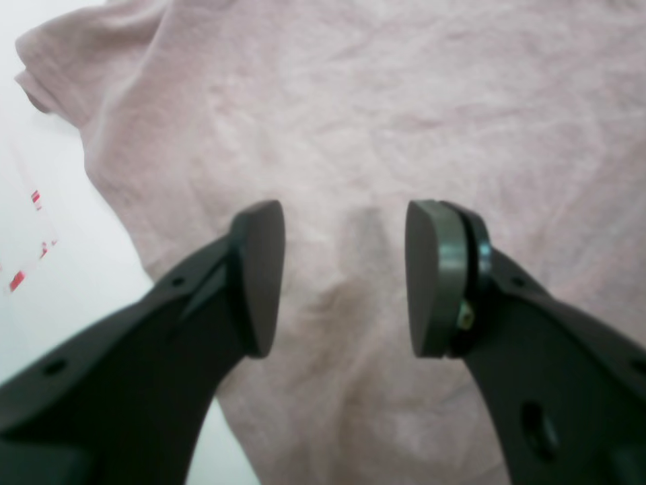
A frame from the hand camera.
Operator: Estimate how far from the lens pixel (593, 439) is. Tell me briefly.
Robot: Estimated at 5.2 centimeters.
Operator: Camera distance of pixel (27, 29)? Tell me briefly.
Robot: Maybe 27.8 centimeters.
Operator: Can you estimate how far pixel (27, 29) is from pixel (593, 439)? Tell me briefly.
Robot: About 38.6 centimeters apart.
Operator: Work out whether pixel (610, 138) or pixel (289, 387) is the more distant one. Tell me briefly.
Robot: Pixel (289, 387), I'd say.
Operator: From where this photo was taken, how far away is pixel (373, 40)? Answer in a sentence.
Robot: It's 15.6 centimeters away.
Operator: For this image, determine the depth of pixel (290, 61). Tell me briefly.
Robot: Around 17.5 centimeters.
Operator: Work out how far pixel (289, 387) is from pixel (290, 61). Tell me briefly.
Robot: Around 15.6 centimeters, point to point.
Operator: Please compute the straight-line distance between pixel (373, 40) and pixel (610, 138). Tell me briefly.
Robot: Straight line: 10.1 centimeters.
